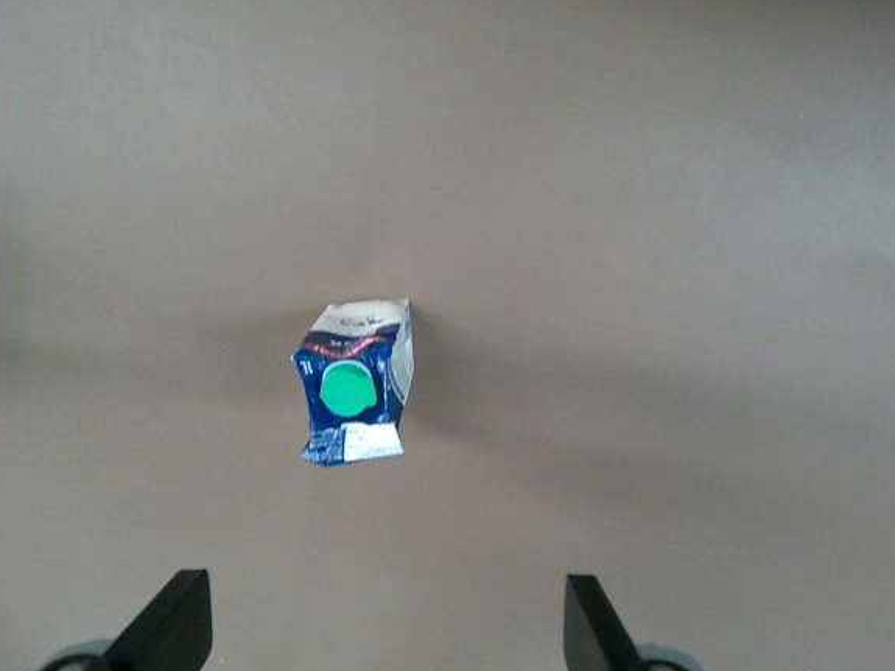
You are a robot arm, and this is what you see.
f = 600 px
[request] Please work out how wide the green cap is. Measure in cm. Digits only.
[reply] 3.4
[request] I want to know how far the green cap is from the camera. Measure in cm. Digits only.
[reply] 37.5
